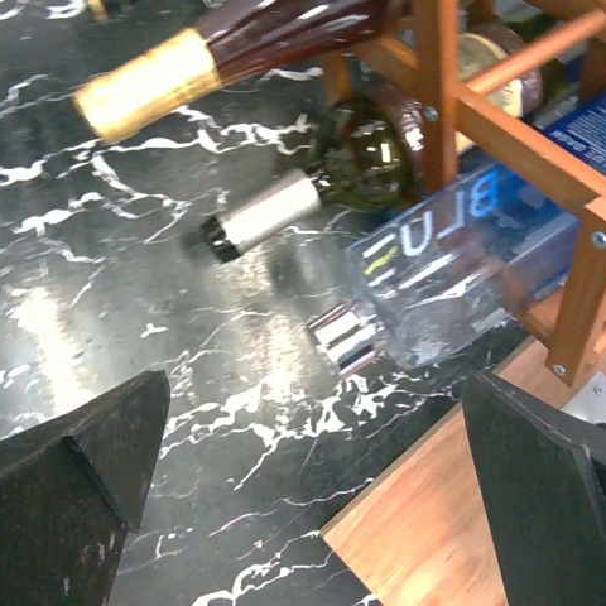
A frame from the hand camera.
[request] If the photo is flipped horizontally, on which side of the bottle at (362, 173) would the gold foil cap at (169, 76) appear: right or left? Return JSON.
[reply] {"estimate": "right"}
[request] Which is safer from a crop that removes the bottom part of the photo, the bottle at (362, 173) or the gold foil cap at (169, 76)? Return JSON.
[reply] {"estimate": "the gold foil cap"}
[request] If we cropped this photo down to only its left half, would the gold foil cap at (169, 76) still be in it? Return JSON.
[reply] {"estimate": "yes"}
